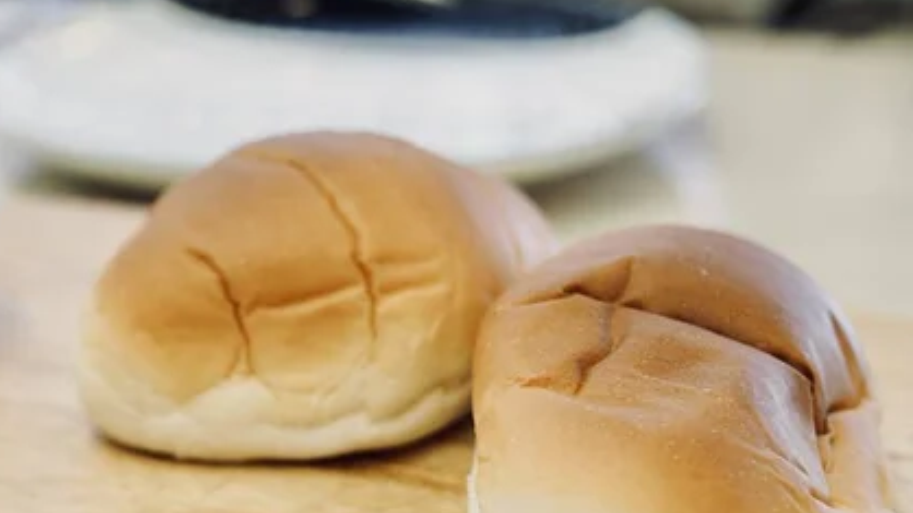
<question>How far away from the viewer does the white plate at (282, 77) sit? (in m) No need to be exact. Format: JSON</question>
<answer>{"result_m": 0.64}</answer>
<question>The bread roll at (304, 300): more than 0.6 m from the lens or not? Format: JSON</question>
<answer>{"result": false}</answer>
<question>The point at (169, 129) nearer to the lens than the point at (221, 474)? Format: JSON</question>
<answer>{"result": false}</answer>
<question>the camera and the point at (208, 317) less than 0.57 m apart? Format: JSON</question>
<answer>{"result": true}</answer>
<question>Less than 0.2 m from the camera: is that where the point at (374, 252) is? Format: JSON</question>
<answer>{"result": false}</answer>
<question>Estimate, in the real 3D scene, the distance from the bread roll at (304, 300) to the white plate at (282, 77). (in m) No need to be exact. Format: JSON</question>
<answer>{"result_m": 0.21}</answer>
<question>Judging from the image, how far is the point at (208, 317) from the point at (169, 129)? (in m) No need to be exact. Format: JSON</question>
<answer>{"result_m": 0.17}</answer>
